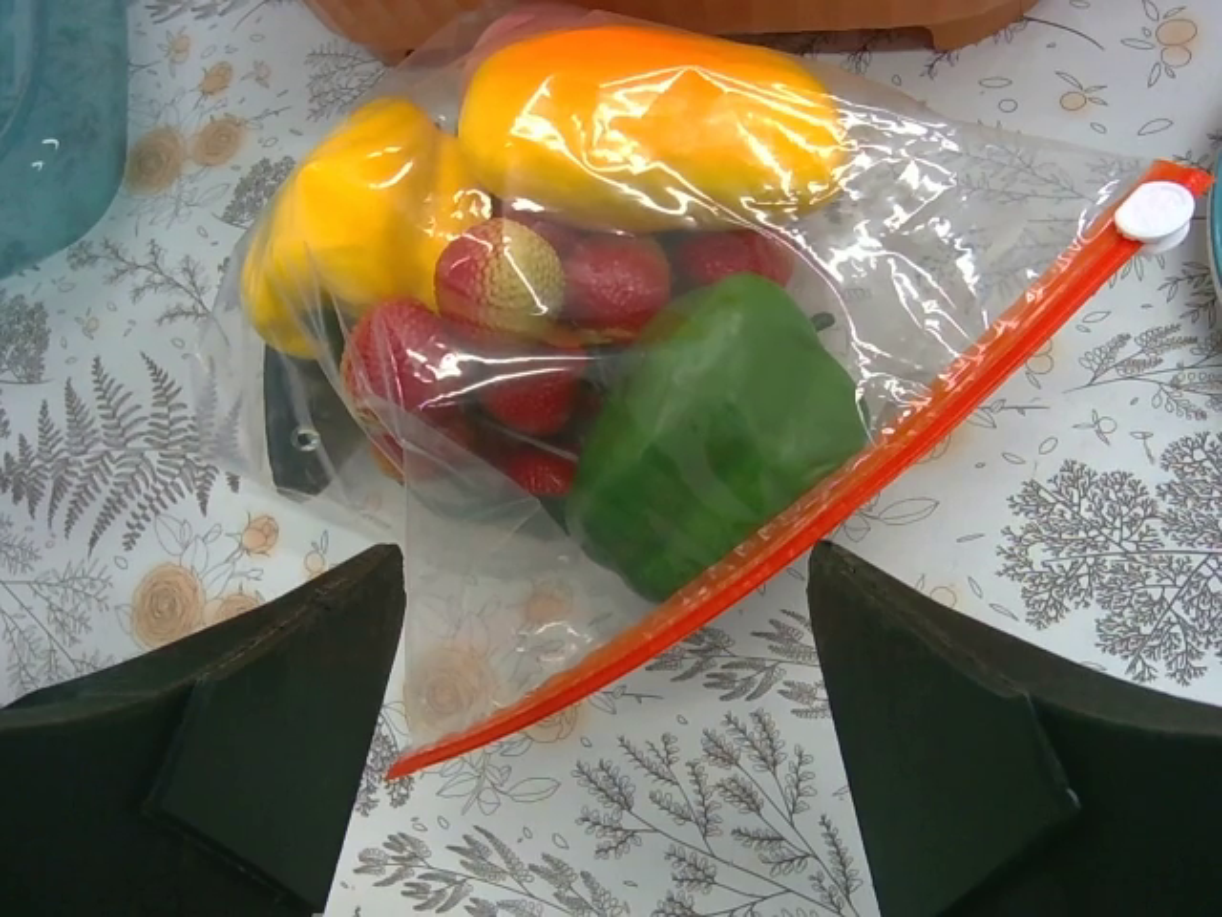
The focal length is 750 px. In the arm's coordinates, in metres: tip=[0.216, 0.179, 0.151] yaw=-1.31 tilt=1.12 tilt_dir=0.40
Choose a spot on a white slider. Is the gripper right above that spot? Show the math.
White slider: pixel (1156, 214)
Where the gripper would land: (667, 585)
Error right in the picture ≈ 0.124 m
Error up in the picture ≈ 0.084 m
Picture right, in the arm's axes = (cos(yaw), sin(yaw)) = (cos(-1.31), sin(-1.31)) = (0.258, -0.966)
Picture up, in the arm's axes = (-sin(yaw), cos(yaw)) = (0.966, 0.258)
Move = error right × picture right + error up × picture up = 0.124 × (0.258, -0.966) + 0.084 × (0.966, 0.258) = (0.113, -0.098) m
New position = tip + move = (0.216, 0.179) + (0.113, -0.098) = (0.329, 0.081) m
Length of the move = √(0.113² + (-0.098)²) = 0.150 m
Lined up (within 0.02 m)? 0.150 ≥ 0.02, so no
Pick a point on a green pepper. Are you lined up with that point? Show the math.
Green pepper: pixel (732, 411)
Where the gripper would land: (667, 585)
Error right in the picture ≈ 0.022 m
Error up in the picture ≈ 0.041 m
Picture right, in the arm's axes = (cos(yaw), sin(yaw)) = (cos(-1.31), sin(-1.31)) = (0.258, -0.966)
Picture up, in the arm's axes = (-sin(yaw), cos(yaw)) = (0.966, 0.258)
Move = error right × picture right + error up × picture up = 0.022 × (0.258, -0.966) + 0.041 × (0.966, 0.258) = (0.045, -0.011) m
New position = tip + move = (0.216, 0.179) + (0.045, -0.011) = (0.261, 0.168) m
Length of the move = √(0.045² + (-0.011)²) = 0.046 m
Lined up (within 0.02 m)? 0.046 ≥ 0.02, so no
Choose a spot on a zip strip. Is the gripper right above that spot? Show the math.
Zip strip: pixel (1093, 262)
Where the gripper would land: (667, 585)
Error right in the picture ≈ 0.110 m
Error up in the picture ≈ 0.075 m
Picture right, in the arm's axes = (cos(yaw), sin(yaw)) = (cos(-1.31), sin(-1.31)) = (0.258, -0.966)
Picture up, in the arm's axes = (-sin(yaw), cos(yaw)) = (0.966, 0.258)
Move = error right × picture right + error up × picture up = 0.110 × (0.258, -0.966) + 0.075 × (0.966, 0.258) = (0.101, -0.087) m
New position = tip + move = (0.216, 0.179) + (0.101, -0.087) = (0.317, 0.092) m
Length of the move = √(0.101² + (-0.087)²) = 0.133 m
Lined up (within 0.02 m)? 0.133 ≥ 0.02, so no
